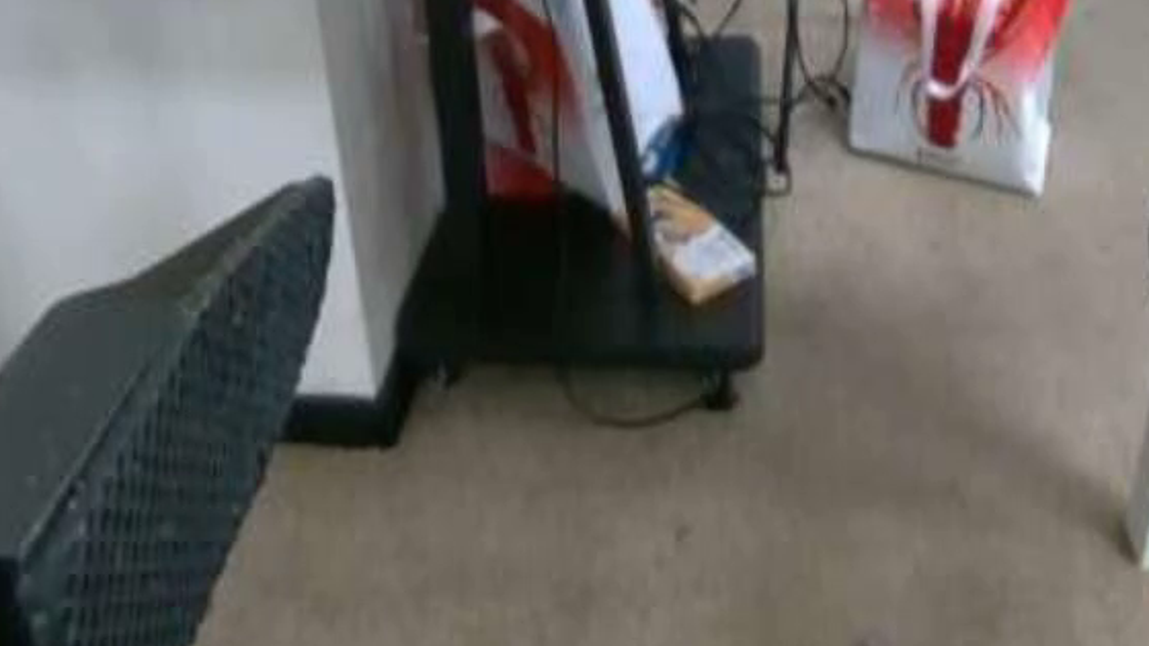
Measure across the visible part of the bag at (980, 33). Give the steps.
Real span: about 26.6 cm
Endpoints: (864, 14), (1052, 45)
Span in pixels = sqrt((1052 - 864)^2 + (45 - 14)^2) = 191 px
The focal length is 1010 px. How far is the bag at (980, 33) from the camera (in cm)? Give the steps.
Depth = focal length * real span / span in pixels = 1010 * 26.6 / 191 = 140.7 cm
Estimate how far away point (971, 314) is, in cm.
128.5
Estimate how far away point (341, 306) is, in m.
1.060
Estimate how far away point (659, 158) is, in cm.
136.1
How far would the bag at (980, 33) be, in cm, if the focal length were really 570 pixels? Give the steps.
Depth = focal length * real span / span in pixels = 570 * 26.6 / 191 = 79.4 cm
